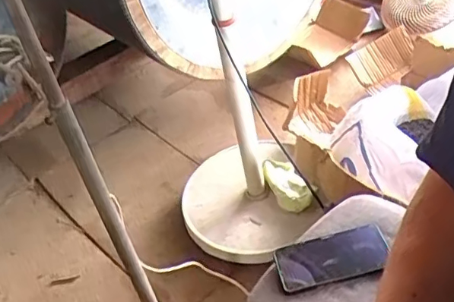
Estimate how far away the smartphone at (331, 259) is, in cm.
76.5
